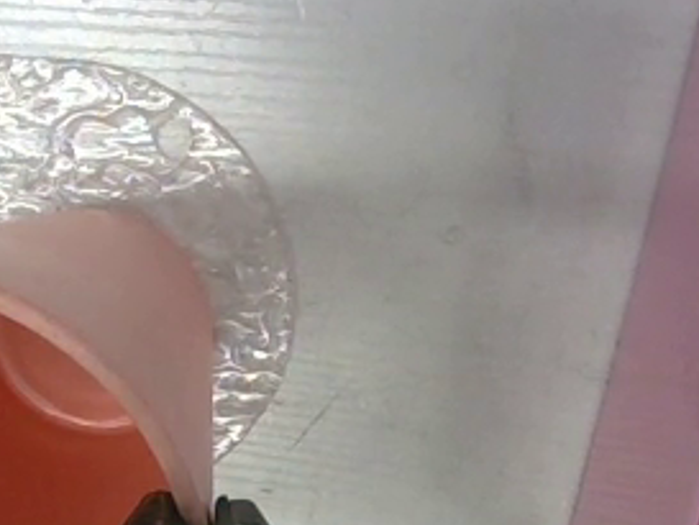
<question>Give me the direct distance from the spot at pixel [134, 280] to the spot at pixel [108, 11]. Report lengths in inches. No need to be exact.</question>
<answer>3 inches.</answer>
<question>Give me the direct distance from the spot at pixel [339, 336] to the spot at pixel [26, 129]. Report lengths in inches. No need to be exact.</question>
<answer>4 inches.</answer>
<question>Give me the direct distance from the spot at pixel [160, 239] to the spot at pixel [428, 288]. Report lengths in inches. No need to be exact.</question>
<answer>3 inches.</answer>
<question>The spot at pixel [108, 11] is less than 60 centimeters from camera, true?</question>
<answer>Yes.</answer>
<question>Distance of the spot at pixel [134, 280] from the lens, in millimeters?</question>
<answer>188 millimeters.</answer>
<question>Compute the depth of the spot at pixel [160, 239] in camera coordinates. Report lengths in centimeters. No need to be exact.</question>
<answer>25 centimeters.</answer>
